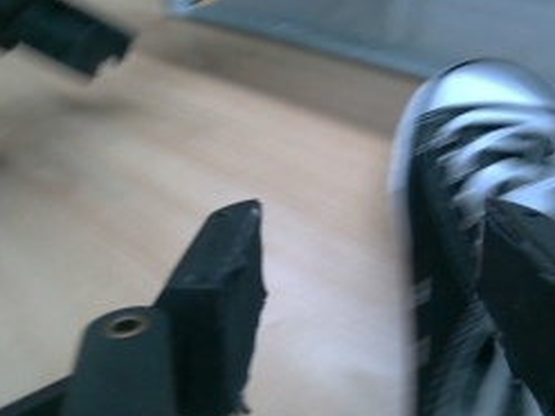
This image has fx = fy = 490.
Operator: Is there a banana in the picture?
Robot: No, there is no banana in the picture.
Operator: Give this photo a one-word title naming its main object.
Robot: Sneaker
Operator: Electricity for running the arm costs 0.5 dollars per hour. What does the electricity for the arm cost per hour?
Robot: 0.5 dollars
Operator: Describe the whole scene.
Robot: A black shoe with a white toe and white laces is on the right, over a pale, wood-look surface. Dark gripper fingers reach in from the bottom and right, and a greyish object runs along the top edge. The picture is blurry, and part of another dark object shows at the top left.
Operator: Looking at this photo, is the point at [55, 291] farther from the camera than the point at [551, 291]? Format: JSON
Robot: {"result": true}
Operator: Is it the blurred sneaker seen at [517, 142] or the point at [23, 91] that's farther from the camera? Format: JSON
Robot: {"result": "point at [23, 91]"}
